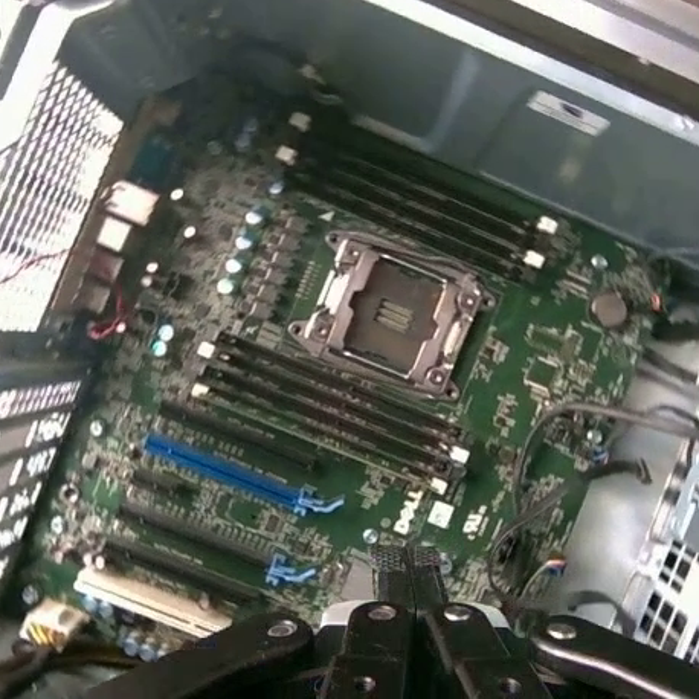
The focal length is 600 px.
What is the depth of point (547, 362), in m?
0.350
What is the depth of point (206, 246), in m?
0.341
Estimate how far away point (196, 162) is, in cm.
34.1
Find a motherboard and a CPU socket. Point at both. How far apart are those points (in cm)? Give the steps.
Motherboard: at (356, 324), depth ≈ 34.2 cm
CPU socket: at (397, 309), depth ≈ 34.4 cm
Difference in the image plane ≈ 2.5 cm
Depth difference = 34.4 − 34.2 = 0.2 cm
Straight-line distance = √(difference in the image plane² + depth difference²) = √(2.5² + 0.2²) = 2.5 cm
